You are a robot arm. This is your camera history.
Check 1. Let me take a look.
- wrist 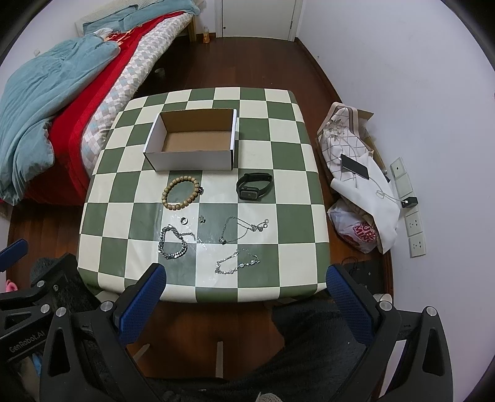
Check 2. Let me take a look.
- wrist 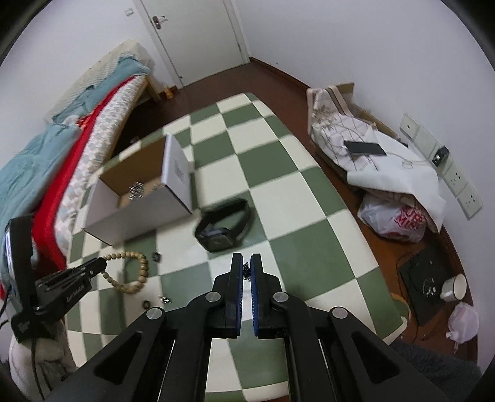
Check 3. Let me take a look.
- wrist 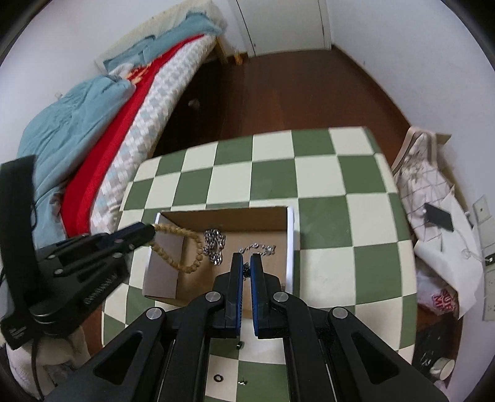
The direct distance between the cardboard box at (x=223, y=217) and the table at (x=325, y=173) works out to 7.0 in.
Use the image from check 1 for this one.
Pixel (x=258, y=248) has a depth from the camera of 13.7 in.
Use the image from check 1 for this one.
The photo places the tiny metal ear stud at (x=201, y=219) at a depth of 14.2 in.
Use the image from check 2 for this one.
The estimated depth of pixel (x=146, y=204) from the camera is 8.7 in.
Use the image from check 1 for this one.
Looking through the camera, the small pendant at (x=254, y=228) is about 14.2 in away.
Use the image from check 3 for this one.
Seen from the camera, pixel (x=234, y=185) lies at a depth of 12.8 in.
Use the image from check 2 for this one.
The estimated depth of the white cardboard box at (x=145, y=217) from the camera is 9.5 in.
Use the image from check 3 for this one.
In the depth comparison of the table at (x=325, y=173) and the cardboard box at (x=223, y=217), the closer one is the cardboard box.
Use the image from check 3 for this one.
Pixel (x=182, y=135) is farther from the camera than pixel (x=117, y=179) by 29.3 in.
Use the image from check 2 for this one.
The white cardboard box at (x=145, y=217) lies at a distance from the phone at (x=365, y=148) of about 26.2 in.
